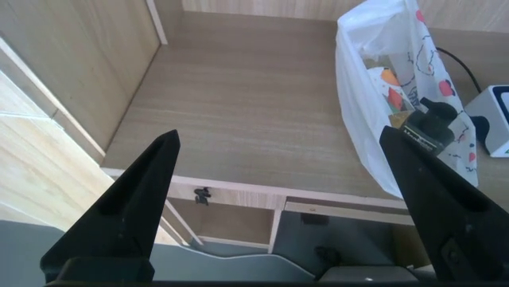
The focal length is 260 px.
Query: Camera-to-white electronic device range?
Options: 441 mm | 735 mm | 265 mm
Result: 441 mm
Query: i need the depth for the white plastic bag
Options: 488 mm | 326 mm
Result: 488 mm
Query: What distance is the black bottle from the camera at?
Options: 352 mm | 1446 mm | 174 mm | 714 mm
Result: 352 mm
